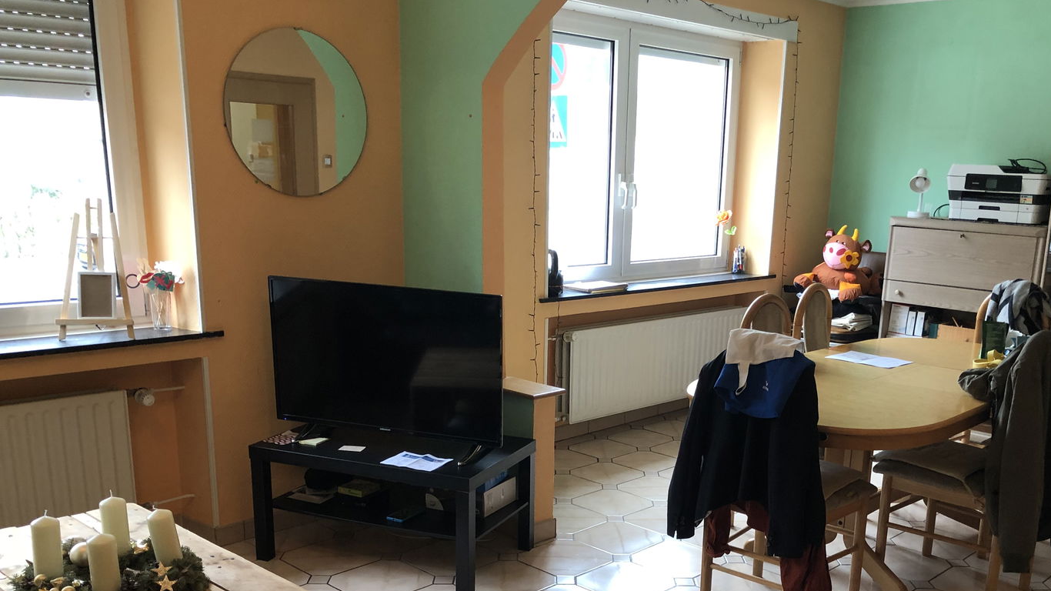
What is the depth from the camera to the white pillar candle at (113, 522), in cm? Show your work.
Edge pixels: (112, 495), (120, 556)
Physical span across the view: about 15.6 cm
Span in pixels = sqrt((120 - 112)^2 + (556 - 495)^2) = 62 px
Focal length: about 990 px
Distance from the camera = focal length * physical span / span in pixels = 990 * 15.6 / 62 = 249.1 cm
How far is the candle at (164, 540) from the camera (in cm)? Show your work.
Edge pixels: (156, 508), (170, 565)
Physical span across the view: about 14.8 cm
Span in pixels = sqrt((170 - 156)^2 + (565 - 508)^2) = 59 px
Distance from the camera = focal length * physical span / span in pixels = 990 * 14.8 / 59 = 248.3 cm
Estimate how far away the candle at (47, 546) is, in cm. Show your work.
Edge pixels: (44, 514), (50, 579)
Physical span across the view: about 15.9 cm
Span in pixels = sqrt((50 - 44)^2 + (579 - 514)^2) = 65 px
Distance from the camera = focal length * physical span / span in pixels = 990 * 15.9 / 65 = 242.2 cm
